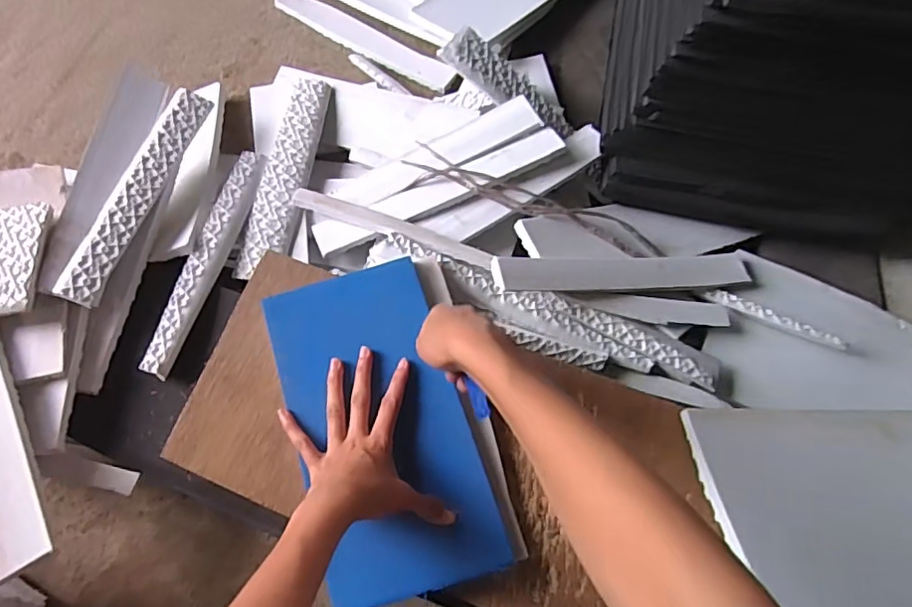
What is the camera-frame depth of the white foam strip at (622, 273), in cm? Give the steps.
Edge pixels: (493, 276), (749, 271)
True size parallel to the image plane ≈ 25.7 cm
Apparent size = √((749 - 493)² + (276 - 271)²) = 256 px
Focal length ≈ 580 px
Distance from the camera = focal length · true size / apparent size = 580 · 25.7 / 256 = 58.2 cm
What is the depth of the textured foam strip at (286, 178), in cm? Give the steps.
Edge pixels: (305, 80), (251, 277)
True size parallel to the image plane ≈ 23.6 cm
Apparent size = √((305 - 251)² + (277 - 80)²) = 204 px
Distance from the camera = focal length · true size / apparent size = 580 · 23.6 / 204 = 67.1 cm
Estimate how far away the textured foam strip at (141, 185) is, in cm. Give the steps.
Edge pixels: (196, 92), (72, 301)
True size parallel to the image plane ≈ 25.8 cm
Apparent size = √((196 - 72)² + (301 - 92)²) = 243 px
Distance from the camera = focal length · true size / apparent size = 580 · 25.8 / 243 = 61.6 cm
